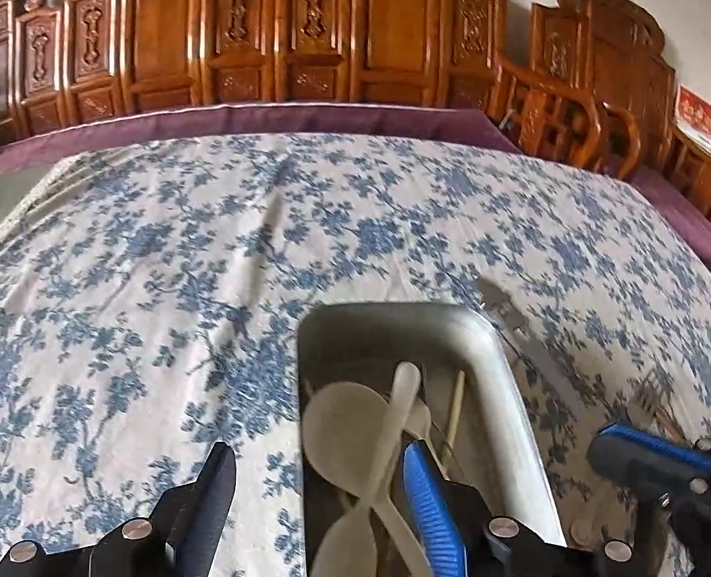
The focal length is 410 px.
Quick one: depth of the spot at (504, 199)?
49.8cm

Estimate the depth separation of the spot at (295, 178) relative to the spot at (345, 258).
11.0cm

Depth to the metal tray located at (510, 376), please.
21.4cm

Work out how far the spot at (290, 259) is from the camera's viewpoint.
35.5cm

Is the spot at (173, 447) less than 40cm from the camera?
yes

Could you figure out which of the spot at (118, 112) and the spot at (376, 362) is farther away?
the spot at (118, 112)

